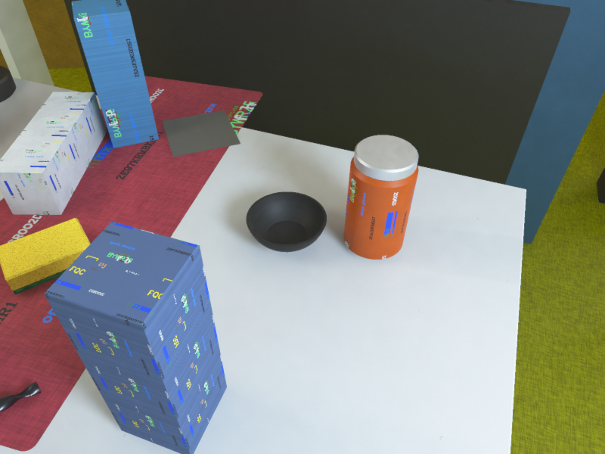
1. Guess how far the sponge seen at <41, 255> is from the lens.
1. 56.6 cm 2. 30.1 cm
1.
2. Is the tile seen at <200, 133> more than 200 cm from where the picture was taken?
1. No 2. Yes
1.
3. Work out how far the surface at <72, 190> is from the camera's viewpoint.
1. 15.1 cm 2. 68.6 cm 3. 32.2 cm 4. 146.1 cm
2.
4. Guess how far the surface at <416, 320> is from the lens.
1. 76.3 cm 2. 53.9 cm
2.
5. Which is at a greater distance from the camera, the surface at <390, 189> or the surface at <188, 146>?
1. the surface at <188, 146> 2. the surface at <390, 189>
1.
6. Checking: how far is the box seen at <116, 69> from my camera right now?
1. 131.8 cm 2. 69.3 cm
2.
